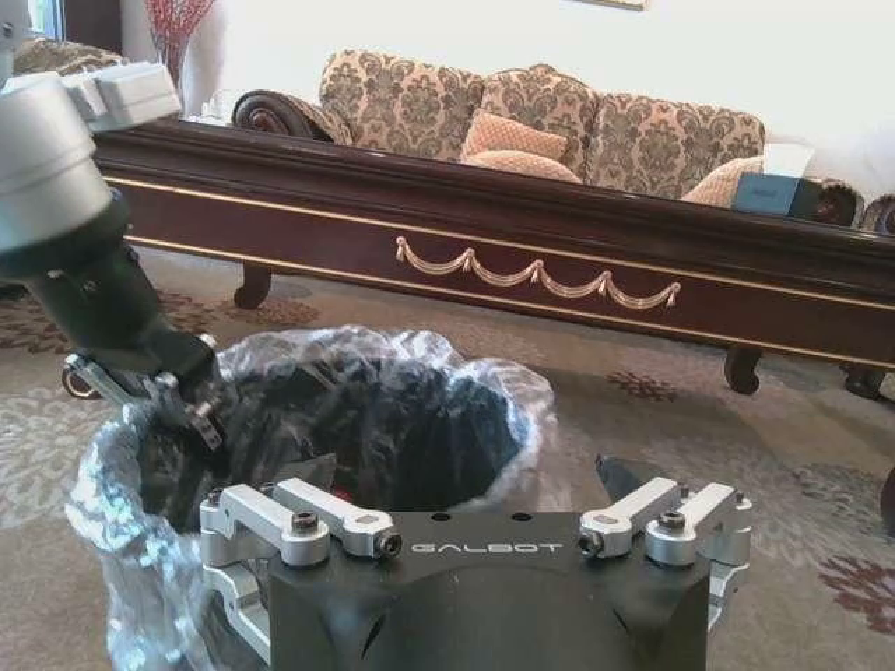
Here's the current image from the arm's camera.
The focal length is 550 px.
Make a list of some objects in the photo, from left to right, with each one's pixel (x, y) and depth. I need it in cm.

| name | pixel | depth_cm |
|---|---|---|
| beige cushion | [395, 104] | 253.6 |
| beige cushion | [487, 132] | 247.1 |
| beige cushion | [522, 162] | 204.4 |
| beige cushion | [540, 97] | 252.0 |
| floral patterned sofa | [639, 144] | 248.1 |
| beige cushion | [642, 146] | 248.0 |
| beige cushion | [719, 188] | 219.4 |
| blue tissue box | [789, 196] | 111.0 |

